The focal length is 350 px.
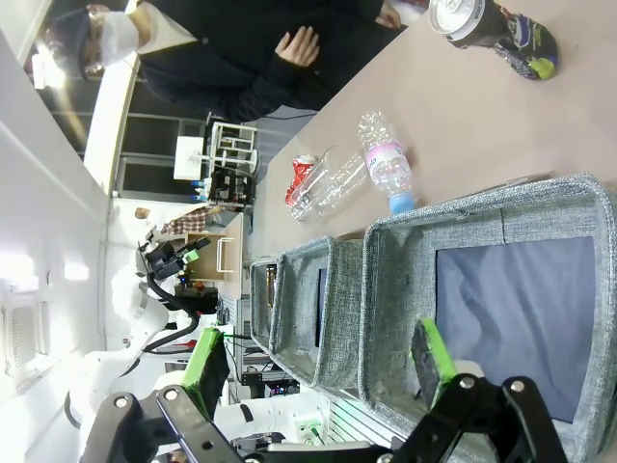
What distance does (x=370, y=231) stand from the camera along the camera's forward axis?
39.4 cm

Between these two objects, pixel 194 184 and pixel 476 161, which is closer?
pixel 476 161

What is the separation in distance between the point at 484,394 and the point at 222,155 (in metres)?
5.46

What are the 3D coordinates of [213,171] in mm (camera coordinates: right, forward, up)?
(-1424, 5011, 991)

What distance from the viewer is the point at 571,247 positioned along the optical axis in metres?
0.23

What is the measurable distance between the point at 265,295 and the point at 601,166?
35.70 inches

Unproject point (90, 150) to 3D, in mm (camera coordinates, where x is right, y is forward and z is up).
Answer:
(-3474, 4678, 1378)

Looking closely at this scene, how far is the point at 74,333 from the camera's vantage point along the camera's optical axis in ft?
11.16

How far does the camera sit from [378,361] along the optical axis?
0.40 m

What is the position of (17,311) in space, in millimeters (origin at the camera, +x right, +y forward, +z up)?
(-2372, 2095, -594)

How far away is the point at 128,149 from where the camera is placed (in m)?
5.27

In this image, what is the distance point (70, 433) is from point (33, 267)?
1856 mm

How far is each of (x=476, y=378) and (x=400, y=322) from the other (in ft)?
1.06

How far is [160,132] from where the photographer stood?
542.3cm

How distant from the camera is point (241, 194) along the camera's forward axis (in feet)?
16.83

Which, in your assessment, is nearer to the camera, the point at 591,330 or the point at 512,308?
the point at 591,330

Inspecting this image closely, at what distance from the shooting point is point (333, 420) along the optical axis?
0.91 meters

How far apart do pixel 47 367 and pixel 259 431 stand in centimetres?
291.6

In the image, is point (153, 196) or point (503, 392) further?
point (153, 196)

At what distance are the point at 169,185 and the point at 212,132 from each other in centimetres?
114.5

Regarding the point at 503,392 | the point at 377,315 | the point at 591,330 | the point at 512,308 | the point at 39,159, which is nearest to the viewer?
the point at 503,392

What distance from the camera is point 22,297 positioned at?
2.20m

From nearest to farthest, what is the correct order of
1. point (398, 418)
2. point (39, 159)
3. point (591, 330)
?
point (591, 330)
point (398, 418)
point (39, 159)
